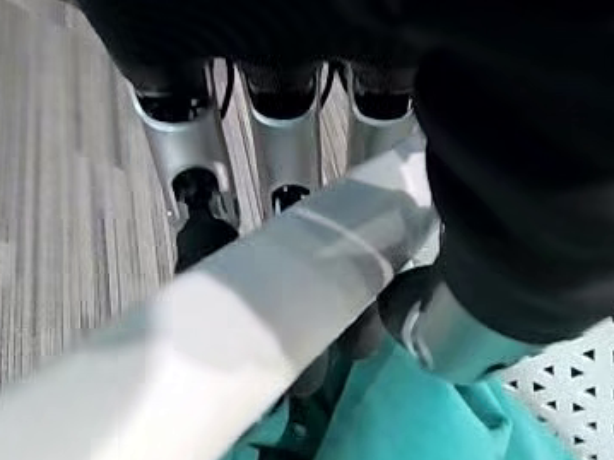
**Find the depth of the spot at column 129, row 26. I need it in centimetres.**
It's about 8.5 centimetres away.

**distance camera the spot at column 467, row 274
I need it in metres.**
Roughly 0.078 metres from the viewpoint.

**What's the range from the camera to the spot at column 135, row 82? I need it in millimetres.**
Depth: 115 millimetres.

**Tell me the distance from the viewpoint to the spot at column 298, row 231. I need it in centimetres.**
Close to 9.9 centimetres.

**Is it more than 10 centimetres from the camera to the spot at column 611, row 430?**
Yes

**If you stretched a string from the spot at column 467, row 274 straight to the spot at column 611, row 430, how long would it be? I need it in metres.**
It's about 0.202 metres.

